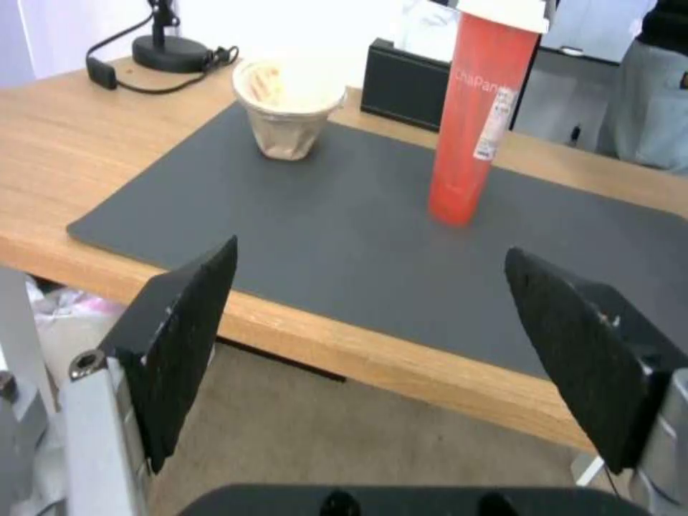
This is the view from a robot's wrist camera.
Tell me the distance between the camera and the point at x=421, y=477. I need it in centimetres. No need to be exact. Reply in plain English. 108 cm from the camera.
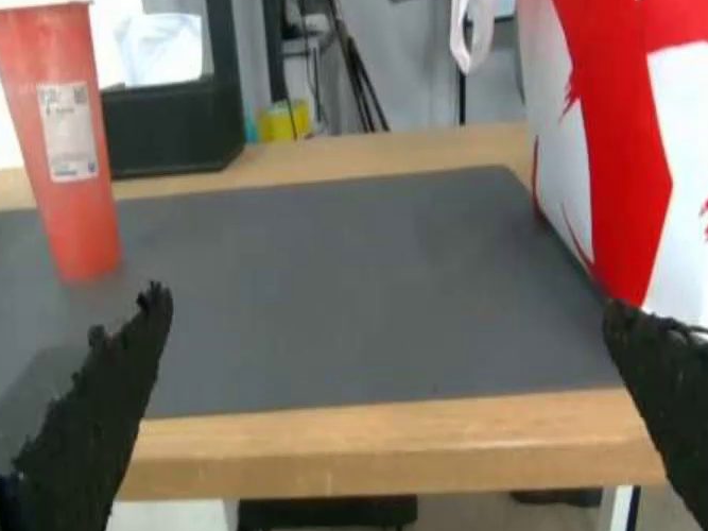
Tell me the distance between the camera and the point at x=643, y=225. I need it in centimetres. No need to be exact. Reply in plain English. 27 cm from the camera.
